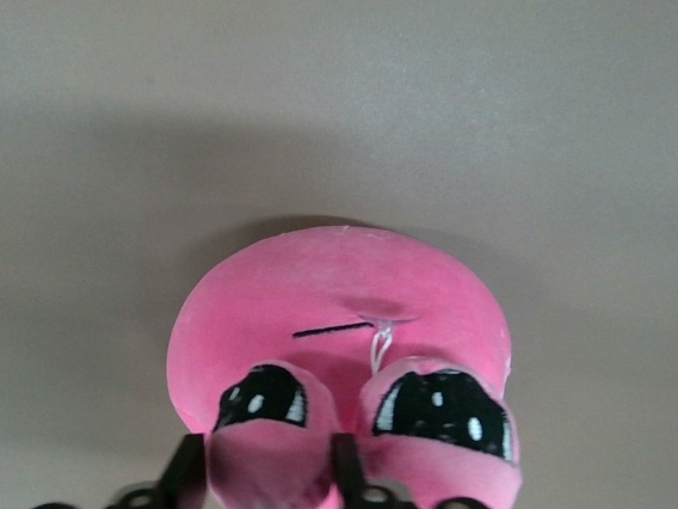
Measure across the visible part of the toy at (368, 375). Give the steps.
Real size ≈ 17.2 cm
Edges: (172, 398), (509, 360)
Size in pixels = √((509 − 172)² + (398 − 360)²) = 339 px
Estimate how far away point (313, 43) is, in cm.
26.4
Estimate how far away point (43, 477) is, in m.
0.38
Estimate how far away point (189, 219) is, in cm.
30.1
